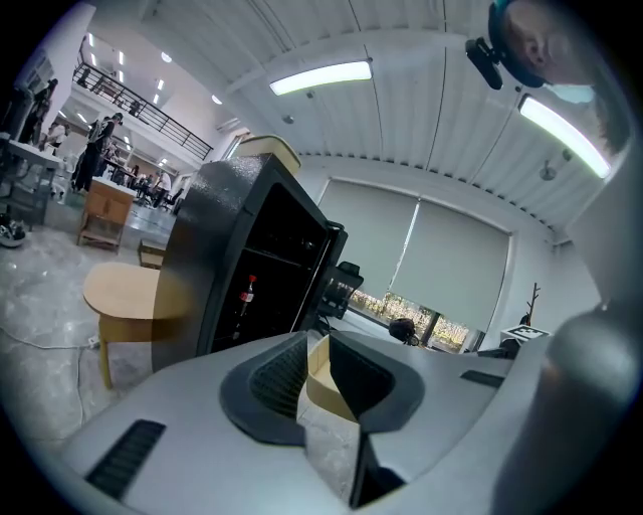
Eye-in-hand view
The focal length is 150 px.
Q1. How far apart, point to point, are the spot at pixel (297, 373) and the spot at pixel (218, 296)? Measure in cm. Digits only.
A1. 20

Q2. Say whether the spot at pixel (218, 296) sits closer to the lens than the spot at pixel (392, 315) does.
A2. yes

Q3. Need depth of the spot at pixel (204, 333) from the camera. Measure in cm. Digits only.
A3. 21

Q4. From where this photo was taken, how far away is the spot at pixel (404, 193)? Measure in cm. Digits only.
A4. 219

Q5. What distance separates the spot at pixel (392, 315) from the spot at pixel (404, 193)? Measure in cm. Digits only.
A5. 195

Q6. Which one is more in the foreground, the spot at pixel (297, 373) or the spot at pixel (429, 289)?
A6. spot at pixel (297, 373)

